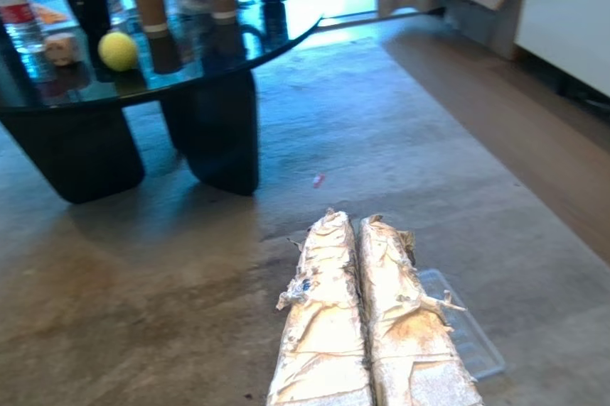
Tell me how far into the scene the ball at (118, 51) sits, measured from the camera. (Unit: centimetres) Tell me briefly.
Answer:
Around 82.6 centimeters.
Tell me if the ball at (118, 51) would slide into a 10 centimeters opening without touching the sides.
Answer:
yes
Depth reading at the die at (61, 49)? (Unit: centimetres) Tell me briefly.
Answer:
It's roughly 89.1 centimeters from the lens.
